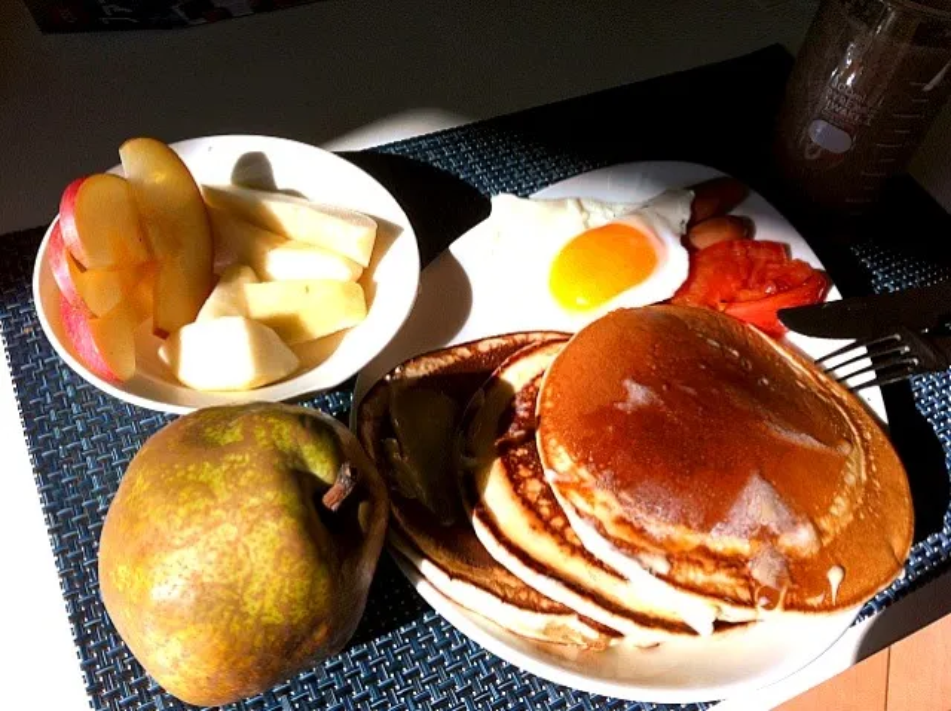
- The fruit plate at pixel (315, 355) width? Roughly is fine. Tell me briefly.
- It measures about 15 cm.
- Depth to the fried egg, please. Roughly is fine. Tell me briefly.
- I'd say 56 cm.
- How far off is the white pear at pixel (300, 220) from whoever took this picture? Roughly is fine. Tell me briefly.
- Around 53 cm.
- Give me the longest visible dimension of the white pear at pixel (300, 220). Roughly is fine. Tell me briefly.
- 7 cm end to end.
